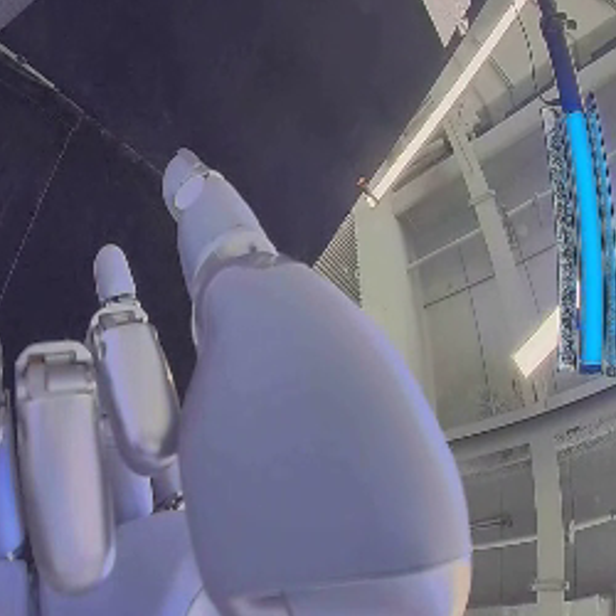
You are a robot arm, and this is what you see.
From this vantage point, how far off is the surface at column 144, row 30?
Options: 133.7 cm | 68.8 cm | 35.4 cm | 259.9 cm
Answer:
68.8 cm
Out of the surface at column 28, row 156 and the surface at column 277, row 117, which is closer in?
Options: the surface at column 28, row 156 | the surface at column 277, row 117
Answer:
the surface at column 28, row 156
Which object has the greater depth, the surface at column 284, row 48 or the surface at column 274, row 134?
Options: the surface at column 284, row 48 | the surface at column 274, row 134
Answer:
the surface at column 274, row 134
